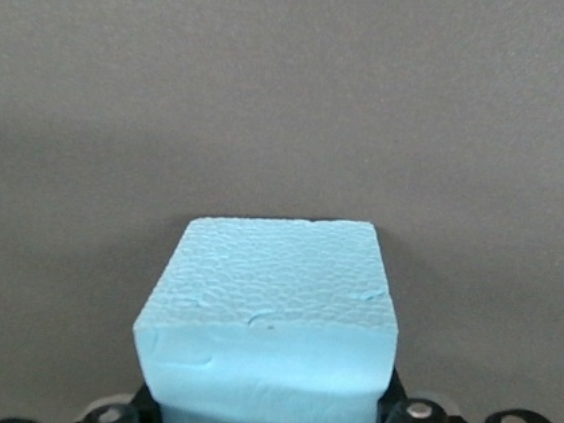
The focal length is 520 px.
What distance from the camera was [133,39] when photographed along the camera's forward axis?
0.550 ft

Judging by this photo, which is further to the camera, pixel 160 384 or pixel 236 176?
pixel 236 176

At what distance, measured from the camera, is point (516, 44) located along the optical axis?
0.158 meters

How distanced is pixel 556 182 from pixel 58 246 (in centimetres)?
17.3

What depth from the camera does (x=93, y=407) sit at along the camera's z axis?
0.124 metres

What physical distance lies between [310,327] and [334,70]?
0.291 feet

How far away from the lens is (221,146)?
0.173m

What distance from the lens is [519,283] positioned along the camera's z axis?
17.9 cm

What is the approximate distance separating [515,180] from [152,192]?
0.123 meters

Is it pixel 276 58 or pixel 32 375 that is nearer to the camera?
pixel 276 58

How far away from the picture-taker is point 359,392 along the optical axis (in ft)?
0.407

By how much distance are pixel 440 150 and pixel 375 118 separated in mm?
24

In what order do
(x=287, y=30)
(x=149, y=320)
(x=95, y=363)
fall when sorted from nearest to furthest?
(x=149, y=320)
(x=287, y=30)
(x=95, y=363)

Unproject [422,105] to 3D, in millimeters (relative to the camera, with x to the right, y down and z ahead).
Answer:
(47, -35, 169)

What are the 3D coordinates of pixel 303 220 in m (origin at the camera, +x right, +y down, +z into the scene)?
(0.007, 0.003, 0.177)

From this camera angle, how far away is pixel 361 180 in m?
0.176

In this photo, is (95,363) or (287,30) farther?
(95,363)

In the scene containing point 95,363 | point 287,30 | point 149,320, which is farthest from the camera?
point 95,363

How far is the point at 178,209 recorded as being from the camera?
0.179 metres

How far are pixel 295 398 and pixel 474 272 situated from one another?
8.8 cm

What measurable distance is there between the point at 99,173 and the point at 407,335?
121mm

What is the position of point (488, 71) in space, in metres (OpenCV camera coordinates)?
(0.066, -0.045, 0.161)

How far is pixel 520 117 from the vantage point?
0.535 ft
